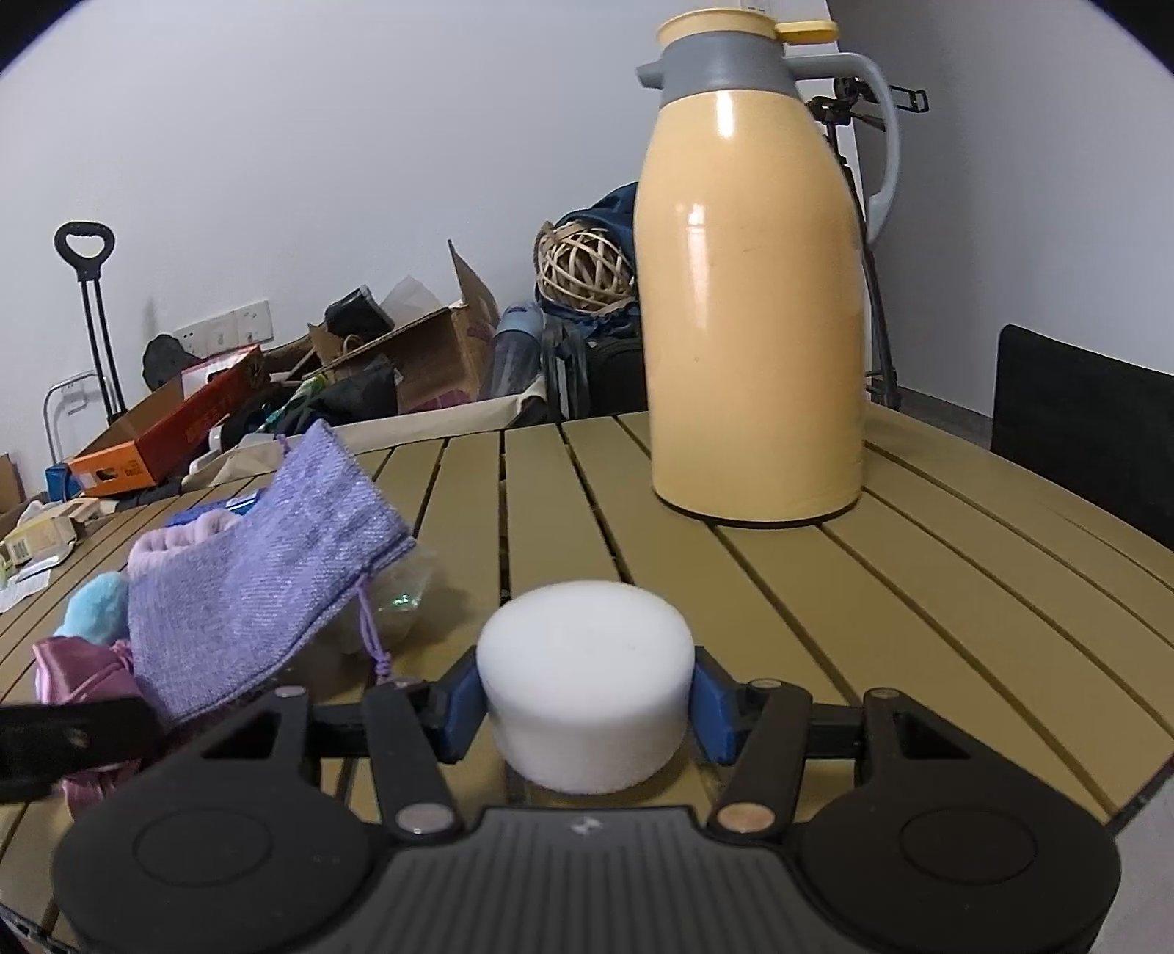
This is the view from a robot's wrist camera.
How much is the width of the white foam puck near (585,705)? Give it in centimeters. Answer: approx. 4.7 centimeters
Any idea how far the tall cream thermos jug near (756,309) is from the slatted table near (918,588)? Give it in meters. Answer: approx. 0.162 meters
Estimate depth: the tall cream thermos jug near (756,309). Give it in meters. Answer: approx. 0.258 meters
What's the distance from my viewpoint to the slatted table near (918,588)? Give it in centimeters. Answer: approx. 22.8 centimeters
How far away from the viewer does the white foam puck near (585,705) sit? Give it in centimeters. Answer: approx. 11.0 centimeters
